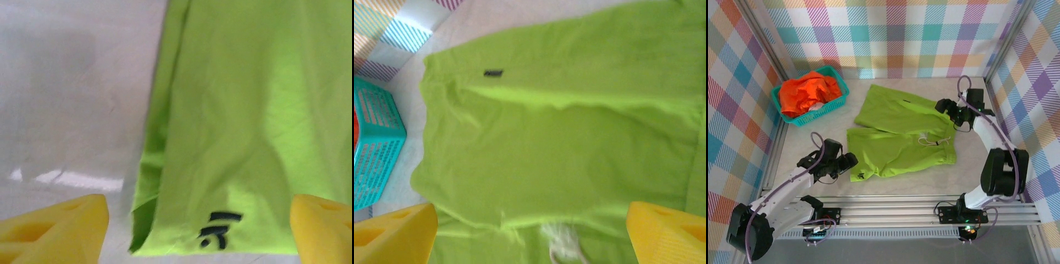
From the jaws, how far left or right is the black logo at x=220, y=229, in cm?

1.3cm to the right

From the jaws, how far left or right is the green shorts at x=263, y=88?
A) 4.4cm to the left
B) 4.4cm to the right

B

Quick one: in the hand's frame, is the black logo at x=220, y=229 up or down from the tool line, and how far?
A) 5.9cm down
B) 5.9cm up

A

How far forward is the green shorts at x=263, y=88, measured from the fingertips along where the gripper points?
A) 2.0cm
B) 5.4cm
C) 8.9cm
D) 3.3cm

C

